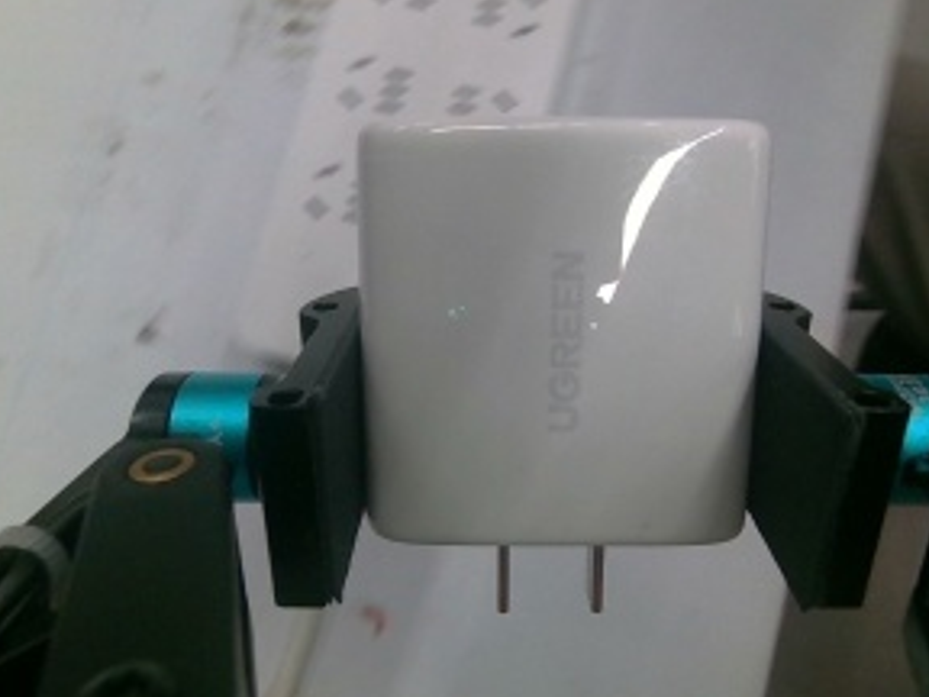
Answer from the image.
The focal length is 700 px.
The real width of the white UGREEN charger block at (x=562, y=233) is roughly five centimetres.
Measured from the camera, the white UGREEN charger block at (x=562, y=233) is nine centimetres away.
